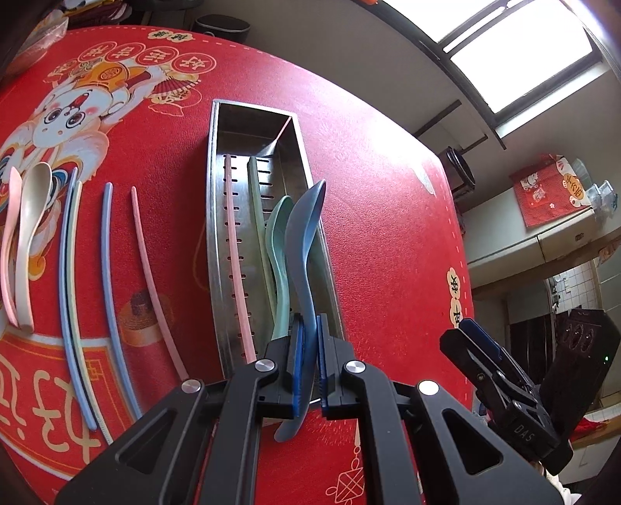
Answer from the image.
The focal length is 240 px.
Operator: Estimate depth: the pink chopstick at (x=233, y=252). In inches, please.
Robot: 7.5
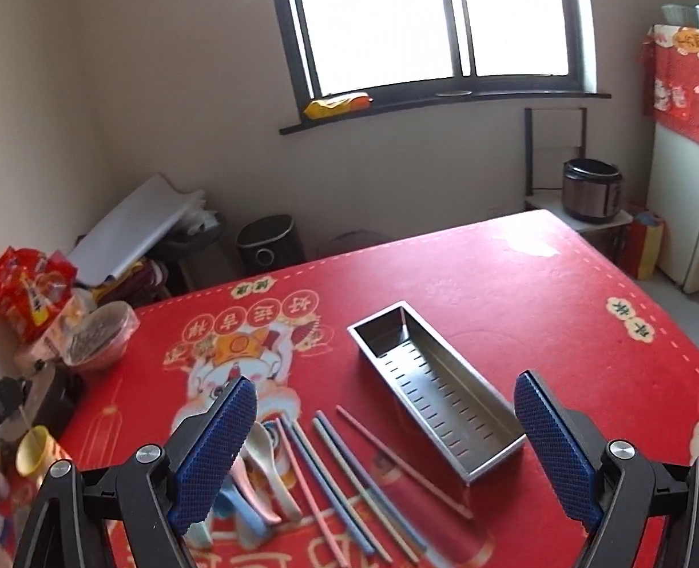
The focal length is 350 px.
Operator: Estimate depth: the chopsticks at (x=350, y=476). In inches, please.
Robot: 14.1
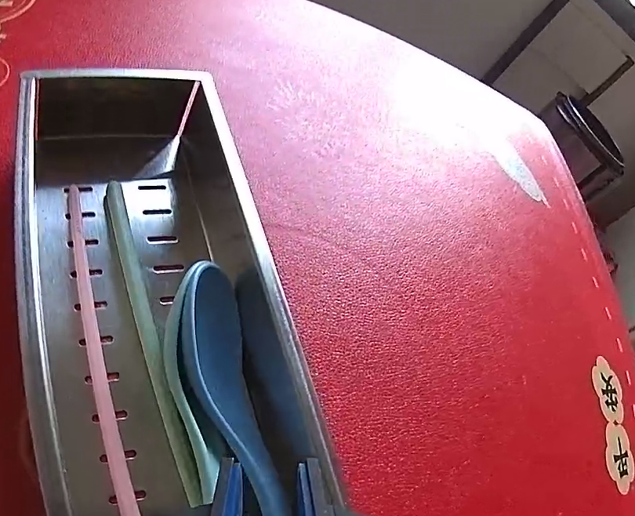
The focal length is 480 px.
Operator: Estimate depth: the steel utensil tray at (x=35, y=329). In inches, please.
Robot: 5.1
